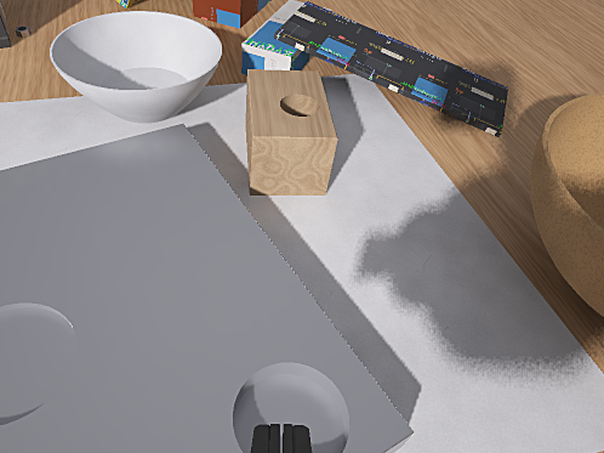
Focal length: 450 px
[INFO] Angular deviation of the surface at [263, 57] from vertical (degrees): 0°
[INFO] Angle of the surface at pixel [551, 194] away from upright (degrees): 7°
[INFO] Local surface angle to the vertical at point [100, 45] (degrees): 33°
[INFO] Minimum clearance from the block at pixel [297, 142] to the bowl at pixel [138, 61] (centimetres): 2cm
